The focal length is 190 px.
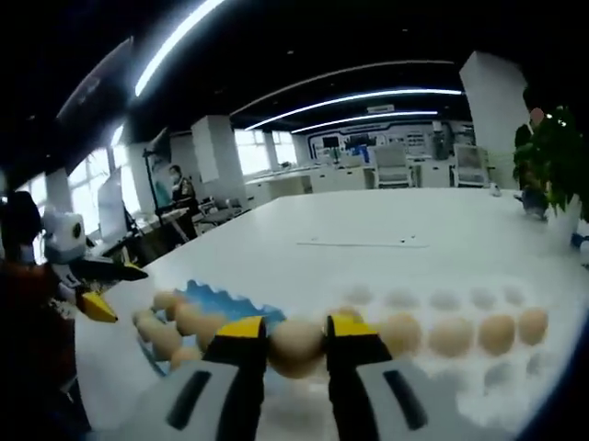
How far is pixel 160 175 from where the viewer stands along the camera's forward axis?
1.468 metres

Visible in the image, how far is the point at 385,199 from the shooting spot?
2.290 feet

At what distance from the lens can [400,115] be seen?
16.712 ft

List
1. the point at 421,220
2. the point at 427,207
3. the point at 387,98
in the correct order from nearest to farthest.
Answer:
the point at 421,220
the point at 427,207
the point at 387,98

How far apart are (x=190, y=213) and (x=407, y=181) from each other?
2.823 metres

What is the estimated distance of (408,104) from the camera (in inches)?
178.59

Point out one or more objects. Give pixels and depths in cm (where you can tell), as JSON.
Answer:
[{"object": "white moulded tray", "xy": [515, 377]}, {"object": "tan egg", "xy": [295, 346], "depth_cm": 8.7}]

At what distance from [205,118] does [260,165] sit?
99.49 inches

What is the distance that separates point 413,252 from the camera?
31.3 cm

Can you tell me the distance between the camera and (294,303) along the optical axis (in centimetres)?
26.0

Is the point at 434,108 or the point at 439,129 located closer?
the point at 434,108

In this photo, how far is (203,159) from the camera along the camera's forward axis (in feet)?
12.922

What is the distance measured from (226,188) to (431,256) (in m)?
4.336

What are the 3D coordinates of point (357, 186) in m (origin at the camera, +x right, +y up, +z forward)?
(0.803, 0.541, 2.455)

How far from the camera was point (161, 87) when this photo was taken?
1.961 meters

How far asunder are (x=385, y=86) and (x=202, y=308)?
5315 millimetres

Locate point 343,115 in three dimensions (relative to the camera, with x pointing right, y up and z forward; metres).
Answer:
(1.579, 3.823, 5.648)

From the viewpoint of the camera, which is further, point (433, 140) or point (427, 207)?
point (433, 140)
